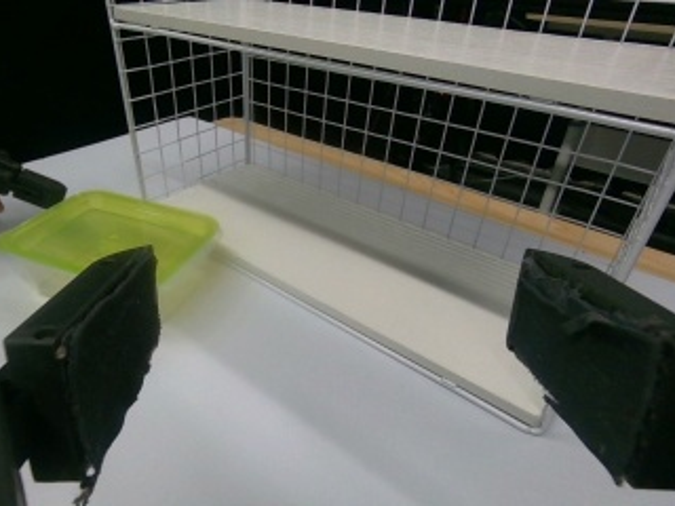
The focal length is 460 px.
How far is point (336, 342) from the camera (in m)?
0.339
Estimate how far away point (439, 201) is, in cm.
51.2
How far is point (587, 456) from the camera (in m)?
0.266
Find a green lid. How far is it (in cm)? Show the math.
Pixel: (98, 224)
Endpoints: (25, 223), (204, 248)
Size in the image = sqrt((204 - 25)^2 + (248 - 223)^2) = 181 px
True size ≈ 14.9 cm
Distance from the camera = focal length * true size / size in the image = 460 * 14.9 / 181 = 37.9 cm
